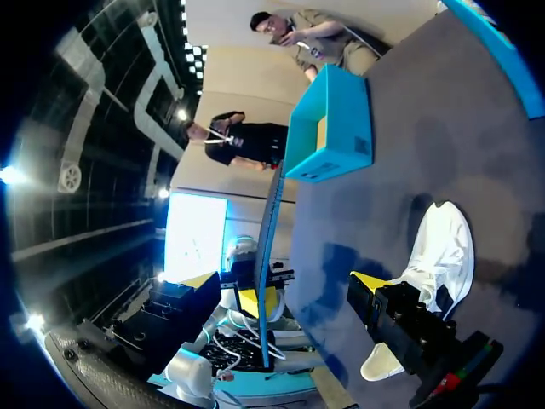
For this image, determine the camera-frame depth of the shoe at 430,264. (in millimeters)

158

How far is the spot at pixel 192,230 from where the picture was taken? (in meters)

1.701

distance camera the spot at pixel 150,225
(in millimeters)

3989

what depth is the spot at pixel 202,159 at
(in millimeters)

1856

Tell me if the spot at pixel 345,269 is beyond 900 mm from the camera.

No.

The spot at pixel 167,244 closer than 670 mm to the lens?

No.

